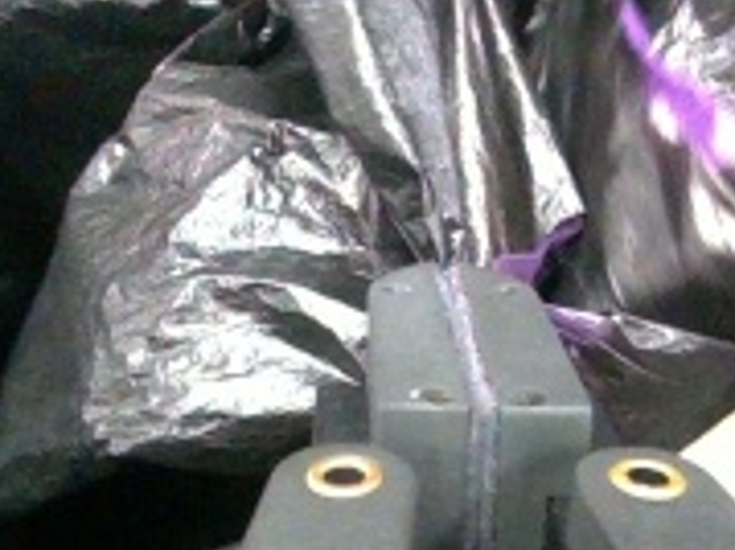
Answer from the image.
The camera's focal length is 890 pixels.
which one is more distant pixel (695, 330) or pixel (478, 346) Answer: Pixel (695, 330)
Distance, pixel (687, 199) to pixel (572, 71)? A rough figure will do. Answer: 4 cm
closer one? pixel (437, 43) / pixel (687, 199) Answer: Pixel (687, 199)
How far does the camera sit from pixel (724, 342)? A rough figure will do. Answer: 15 cm
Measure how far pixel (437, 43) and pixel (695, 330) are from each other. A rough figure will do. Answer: 7 cm
